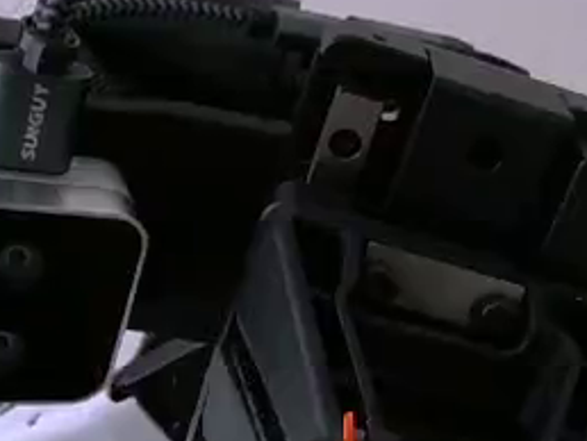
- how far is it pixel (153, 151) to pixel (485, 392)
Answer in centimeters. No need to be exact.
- 8 cm
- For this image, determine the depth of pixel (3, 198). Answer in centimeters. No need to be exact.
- 15 cm
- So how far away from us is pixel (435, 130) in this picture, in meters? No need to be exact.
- 0.15 m
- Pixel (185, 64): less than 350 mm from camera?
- yes
